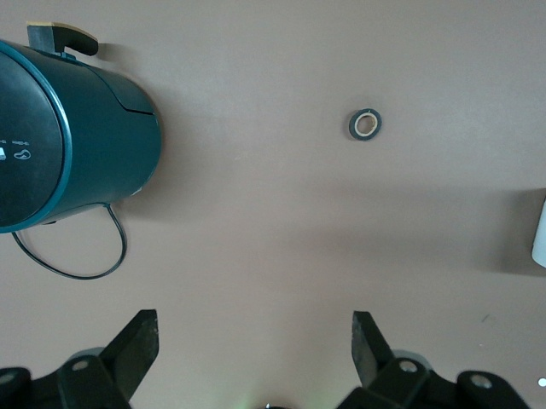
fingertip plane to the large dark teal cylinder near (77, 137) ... 0.217 m.
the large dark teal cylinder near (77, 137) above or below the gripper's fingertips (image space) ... Above.
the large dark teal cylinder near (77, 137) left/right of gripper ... Left.
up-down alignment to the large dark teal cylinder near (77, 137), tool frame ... Up 0.123 m.
